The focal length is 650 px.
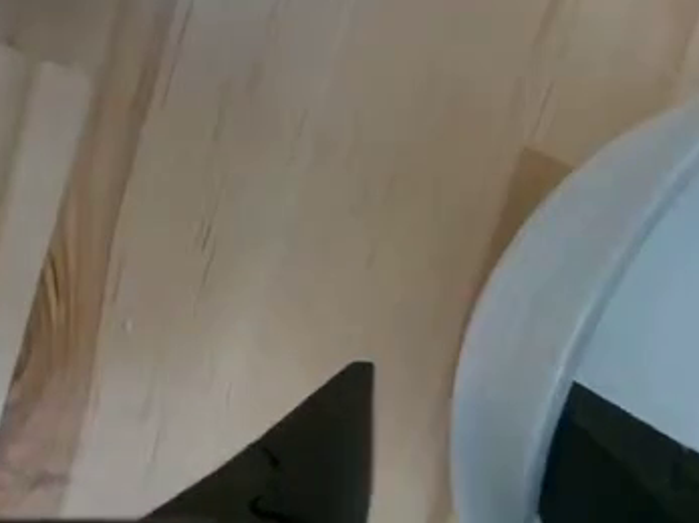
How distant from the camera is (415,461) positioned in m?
0.166

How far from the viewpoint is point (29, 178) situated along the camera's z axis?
12.9 centimetres

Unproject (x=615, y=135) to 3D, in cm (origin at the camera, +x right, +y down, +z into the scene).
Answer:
(6.9, -3.2, 16.4)

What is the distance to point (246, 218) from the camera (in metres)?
0.142

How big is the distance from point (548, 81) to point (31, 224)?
118mm

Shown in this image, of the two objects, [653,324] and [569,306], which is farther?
[653,324]

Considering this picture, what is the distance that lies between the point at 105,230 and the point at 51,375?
1.26 inches

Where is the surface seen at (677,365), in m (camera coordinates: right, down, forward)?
(0.089, 0.028, 0.168)

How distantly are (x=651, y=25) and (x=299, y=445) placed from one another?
145 mm

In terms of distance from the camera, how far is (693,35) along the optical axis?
16.5 cm

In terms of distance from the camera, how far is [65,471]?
0.142 m

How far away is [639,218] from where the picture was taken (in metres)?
0.087

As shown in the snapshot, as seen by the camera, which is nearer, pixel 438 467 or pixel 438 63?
pixel 438 63

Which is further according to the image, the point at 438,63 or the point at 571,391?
the point at 438,63

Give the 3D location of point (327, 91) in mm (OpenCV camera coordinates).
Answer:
(-4, -36, 142)

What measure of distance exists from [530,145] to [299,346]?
0.074m

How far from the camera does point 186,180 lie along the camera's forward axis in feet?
0.450

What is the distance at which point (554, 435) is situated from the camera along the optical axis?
8.6cm

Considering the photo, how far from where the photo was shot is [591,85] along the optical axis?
160 millimetres

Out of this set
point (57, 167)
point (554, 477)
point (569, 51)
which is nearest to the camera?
point (554, 477)

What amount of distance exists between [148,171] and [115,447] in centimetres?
6.0

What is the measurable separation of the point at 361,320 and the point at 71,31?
0.274 ft

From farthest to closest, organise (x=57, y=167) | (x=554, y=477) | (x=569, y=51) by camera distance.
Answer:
(x=569, y=51), (x=57, y=167), (x=554, y=477)
